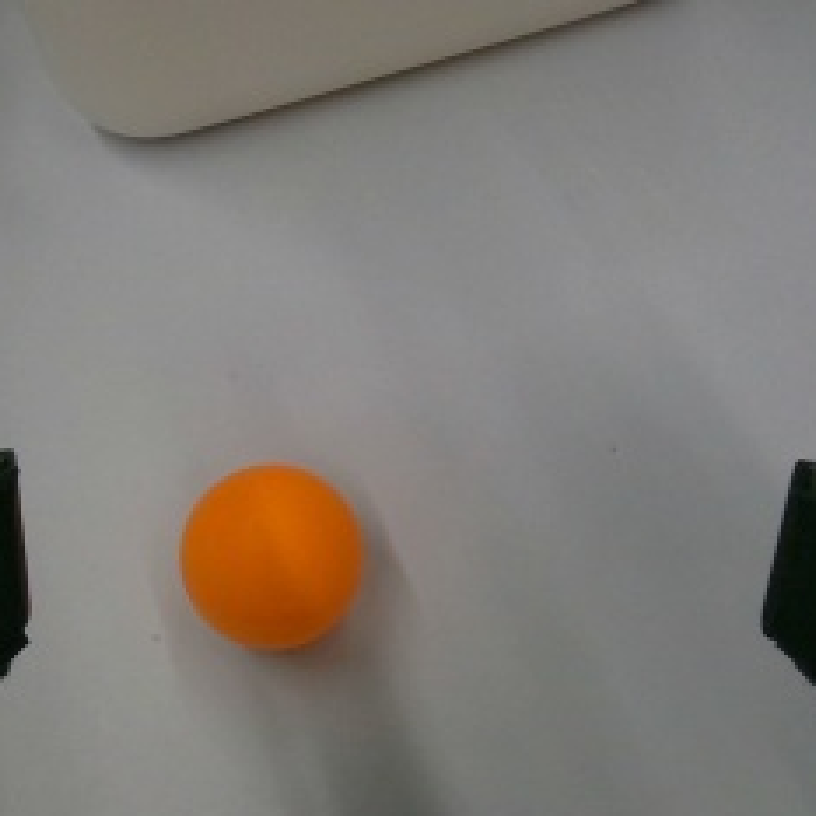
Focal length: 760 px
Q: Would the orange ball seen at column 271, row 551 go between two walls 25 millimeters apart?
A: no
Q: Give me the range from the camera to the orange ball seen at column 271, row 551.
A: 152 millimeters
